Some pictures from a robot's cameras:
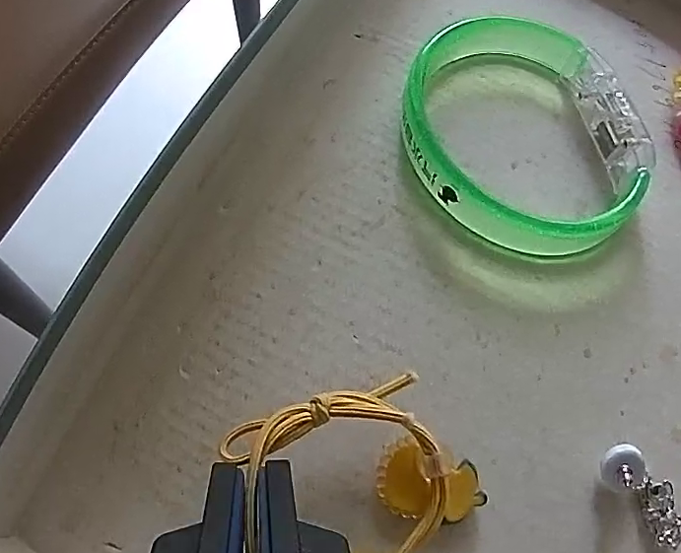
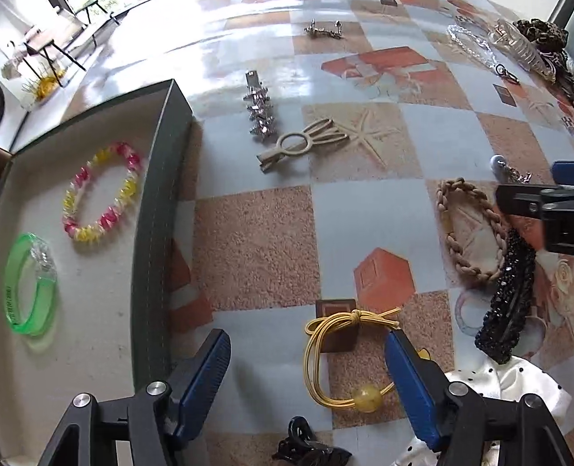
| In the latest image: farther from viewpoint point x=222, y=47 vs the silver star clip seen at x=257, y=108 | point x=222, y=47 |
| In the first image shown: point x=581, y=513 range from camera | 5.5 in |
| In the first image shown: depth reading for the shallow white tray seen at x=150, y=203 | 4.9 in |
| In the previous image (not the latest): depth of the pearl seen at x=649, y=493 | 5.5 in |
